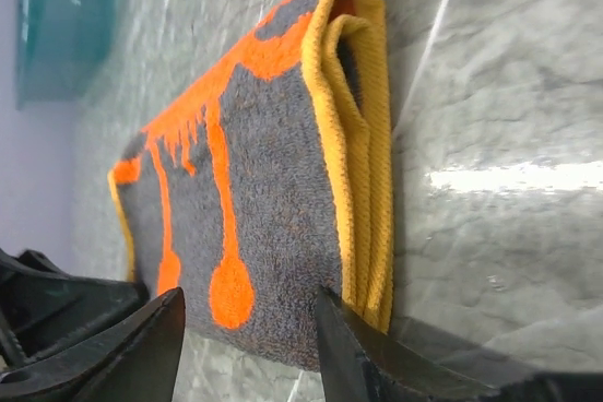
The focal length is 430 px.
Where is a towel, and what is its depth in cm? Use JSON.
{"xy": [251, 192], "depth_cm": 16.9}
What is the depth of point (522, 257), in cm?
9.9
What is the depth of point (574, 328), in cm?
9.0
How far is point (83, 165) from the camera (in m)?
0.625
